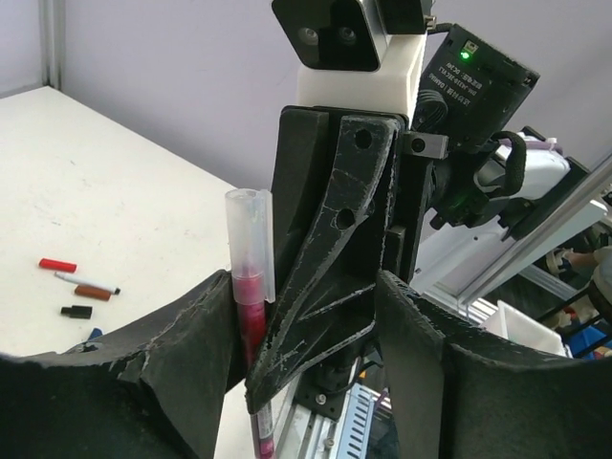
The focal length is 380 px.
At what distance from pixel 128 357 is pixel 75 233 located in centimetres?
58.1

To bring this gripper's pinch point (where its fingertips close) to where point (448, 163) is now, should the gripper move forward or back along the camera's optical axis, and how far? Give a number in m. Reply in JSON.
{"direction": "forward", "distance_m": 0.115}

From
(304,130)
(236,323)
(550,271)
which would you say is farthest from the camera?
(550,271)

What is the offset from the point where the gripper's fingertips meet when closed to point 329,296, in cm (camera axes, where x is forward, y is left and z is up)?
(1.8, -1.0, -1.0)

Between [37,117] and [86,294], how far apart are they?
0.427m

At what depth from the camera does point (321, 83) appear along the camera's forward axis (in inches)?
6.94

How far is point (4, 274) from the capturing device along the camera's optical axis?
0.471 metres

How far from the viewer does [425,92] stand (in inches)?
8.56

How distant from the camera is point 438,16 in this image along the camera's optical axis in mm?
571

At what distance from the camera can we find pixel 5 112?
0.676 metres

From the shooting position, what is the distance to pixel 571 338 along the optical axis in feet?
5.248

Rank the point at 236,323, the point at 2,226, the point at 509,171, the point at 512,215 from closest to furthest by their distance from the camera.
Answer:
the point at 236,323 → the point at 509,171 → the point at 512,215 → the point at 2,226

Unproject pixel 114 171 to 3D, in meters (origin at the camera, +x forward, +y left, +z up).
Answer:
(0.678, 0.349, 0.112)

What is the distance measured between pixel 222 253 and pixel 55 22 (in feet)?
1.905

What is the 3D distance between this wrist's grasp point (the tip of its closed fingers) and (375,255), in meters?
0.040

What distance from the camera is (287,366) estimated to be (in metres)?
0.152

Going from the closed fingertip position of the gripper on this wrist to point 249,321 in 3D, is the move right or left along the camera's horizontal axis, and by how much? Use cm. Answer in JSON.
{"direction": "left", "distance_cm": 2.1}

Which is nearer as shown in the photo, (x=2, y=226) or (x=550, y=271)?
(x=2, y=226)

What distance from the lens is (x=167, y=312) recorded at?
3.85 inches

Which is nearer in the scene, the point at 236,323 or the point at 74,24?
the point at 236,323

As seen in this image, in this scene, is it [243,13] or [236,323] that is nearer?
[236,323]

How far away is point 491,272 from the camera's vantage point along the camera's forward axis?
776 mm

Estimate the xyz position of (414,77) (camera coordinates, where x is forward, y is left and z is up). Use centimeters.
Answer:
(16.4, -4.7, 6.8)

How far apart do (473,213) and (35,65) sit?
905 millimetres

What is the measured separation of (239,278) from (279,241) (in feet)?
0.114

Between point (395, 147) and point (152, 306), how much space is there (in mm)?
465

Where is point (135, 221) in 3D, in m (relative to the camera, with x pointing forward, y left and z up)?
(0.614, 0.281, 0.020)
